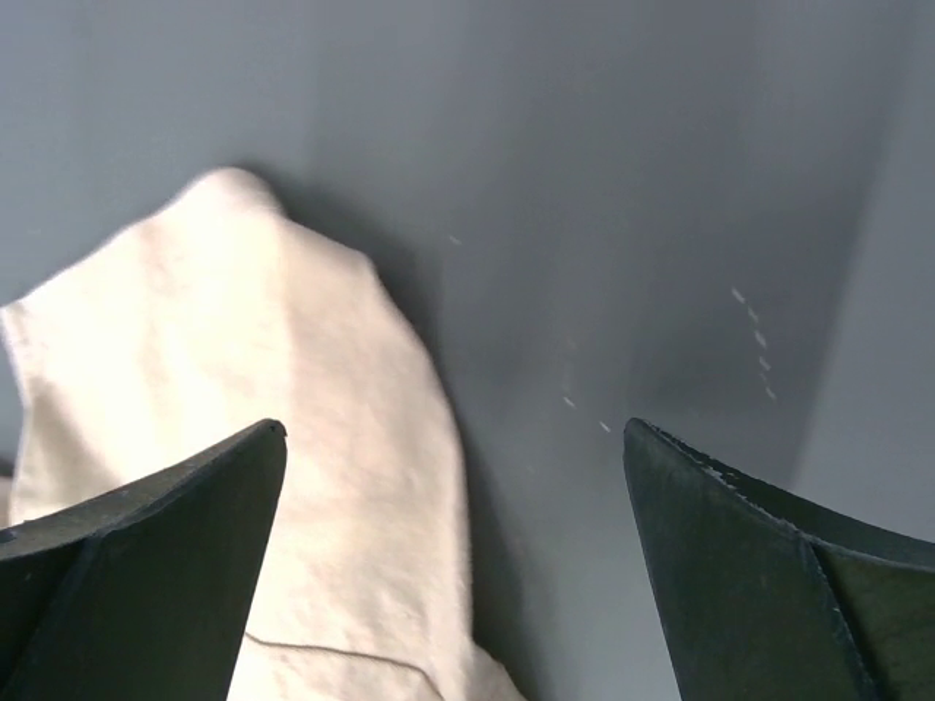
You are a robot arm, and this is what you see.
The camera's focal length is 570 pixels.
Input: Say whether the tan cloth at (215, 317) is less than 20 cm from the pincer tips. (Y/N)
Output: Y
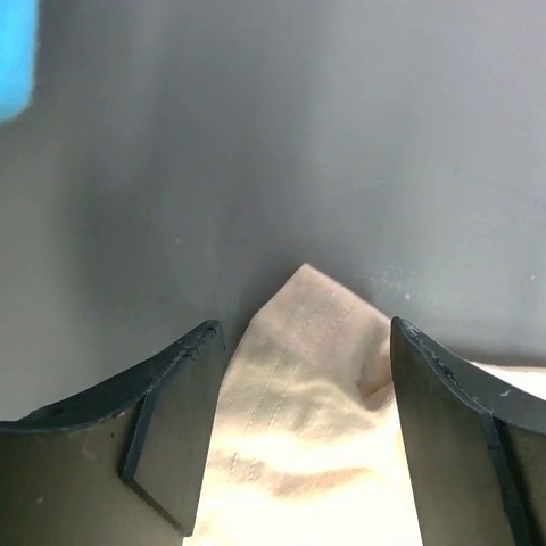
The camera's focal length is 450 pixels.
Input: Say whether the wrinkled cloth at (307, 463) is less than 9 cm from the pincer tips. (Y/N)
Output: Y
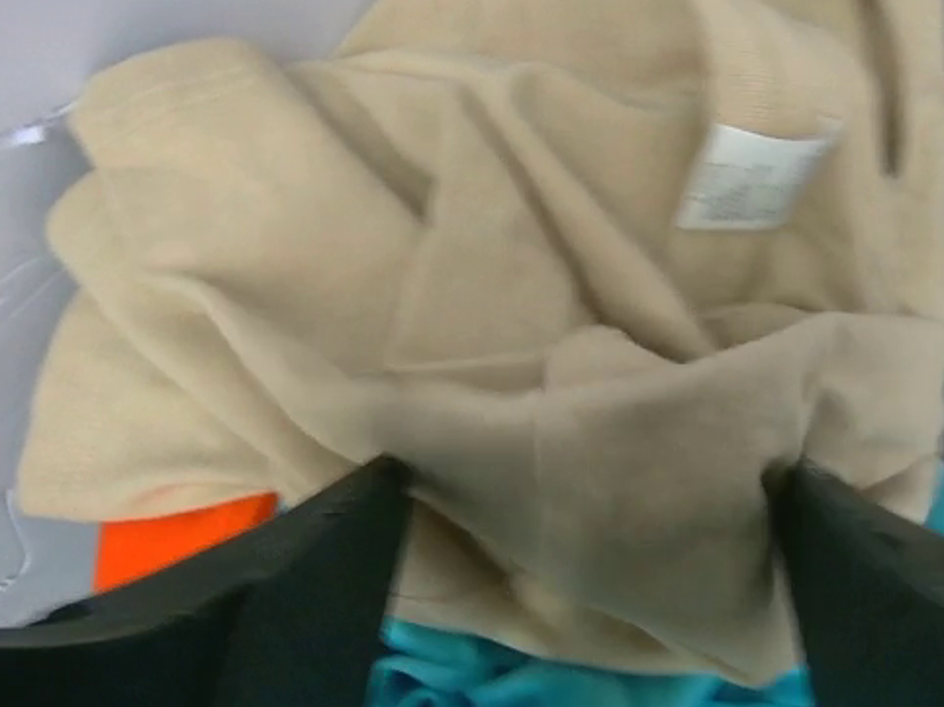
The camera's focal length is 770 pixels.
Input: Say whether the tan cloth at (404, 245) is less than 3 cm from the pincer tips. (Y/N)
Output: N
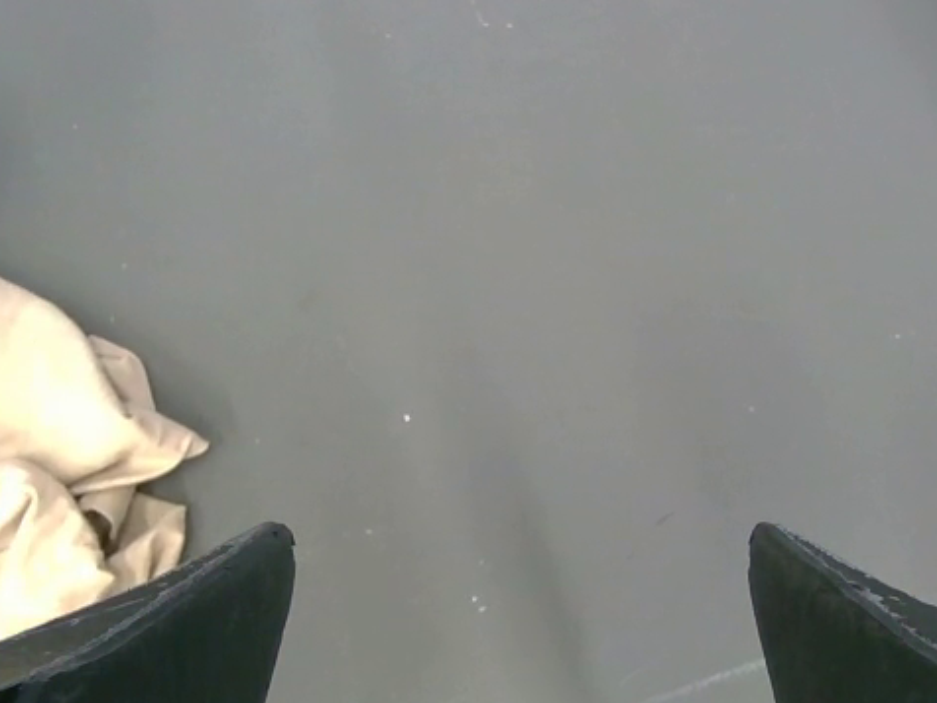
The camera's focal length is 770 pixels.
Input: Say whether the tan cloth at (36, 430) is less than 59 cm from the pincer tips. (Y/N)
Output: Y
